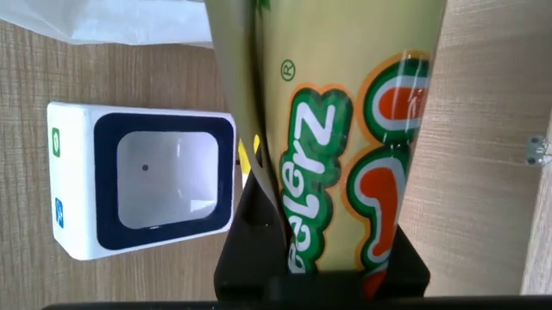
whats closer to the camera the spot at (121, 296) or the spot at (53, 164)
the spot at (53, 164)
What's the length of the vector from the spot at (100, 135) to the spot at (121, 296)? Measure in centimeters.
approximately 15.2 centimetres
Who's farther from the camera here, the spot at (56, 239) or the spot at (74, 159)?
the spot at (56, 239)
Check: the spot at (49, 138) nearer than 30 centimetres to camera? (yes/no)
yes
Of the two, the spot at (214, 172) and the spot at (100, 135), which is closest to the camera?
the spot at (100, 135)
